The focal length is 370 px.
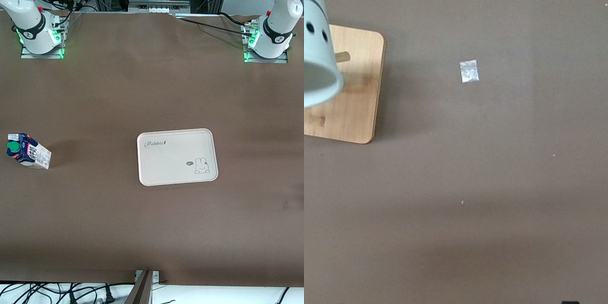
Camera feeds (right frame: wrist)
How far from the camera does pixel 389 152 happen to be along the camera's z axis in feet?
1.816

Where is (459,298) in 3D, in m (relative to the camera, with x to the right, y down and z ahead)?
(0.006, 0.229, 0.560)

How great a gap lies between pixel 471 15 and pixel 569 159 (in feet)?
0.827

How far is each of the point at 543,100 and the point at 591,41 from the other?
0.358 feet

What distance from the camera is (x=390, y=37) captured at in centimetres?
54.4

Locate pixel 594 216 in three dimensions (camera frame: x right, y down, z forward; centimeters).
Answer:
(21.0, 9.8, 54.0)

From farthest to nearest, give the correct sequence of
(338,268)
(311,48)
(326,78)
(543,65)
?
1. (338,268)
2. (543,65)
3. (326,78)
4. (311,48)

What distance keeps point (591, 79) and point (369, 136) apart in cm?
33.3

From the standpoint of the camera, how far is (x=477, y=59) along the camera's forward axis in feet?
1.764

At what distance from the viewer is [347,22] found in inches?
21.51

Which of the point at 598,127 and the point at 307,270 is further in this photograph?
the point at 307,270

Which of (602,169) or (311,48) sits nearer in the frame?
(311,48)

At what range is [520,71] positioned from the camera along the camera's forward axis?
0.535m

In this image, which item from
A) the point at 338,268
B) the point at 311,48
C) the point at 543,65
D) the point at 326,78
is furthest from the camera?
the point at 338,268

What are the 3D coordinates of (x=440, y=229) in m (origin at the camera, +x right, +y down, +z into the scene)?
(-0.024, 0.118, 0.556)

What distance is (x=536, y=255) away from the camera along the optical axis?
549 millimetres

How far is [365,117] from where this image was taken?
54.4 cm

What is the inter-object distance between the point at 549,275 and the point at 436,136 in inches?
10.79

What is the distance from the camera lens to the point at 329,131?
1.799ft

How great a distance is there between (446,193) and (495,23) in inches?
10.09

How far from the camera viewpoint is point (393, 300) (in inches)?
22.31

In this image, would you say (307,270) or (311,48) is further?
(307,270)

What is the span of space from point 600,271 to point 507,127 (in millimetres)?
265
